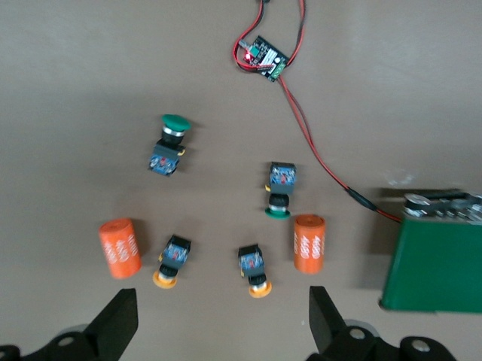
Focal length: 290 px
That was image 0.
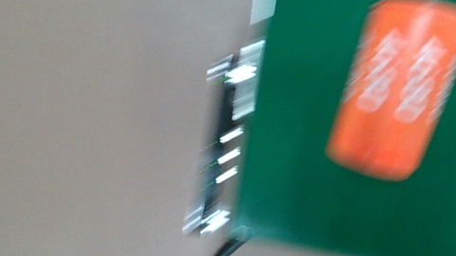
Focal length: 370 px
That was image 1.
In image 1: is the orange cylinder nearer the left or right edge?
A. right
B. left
A. right
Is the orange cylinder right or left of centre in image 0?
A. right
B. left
B. left
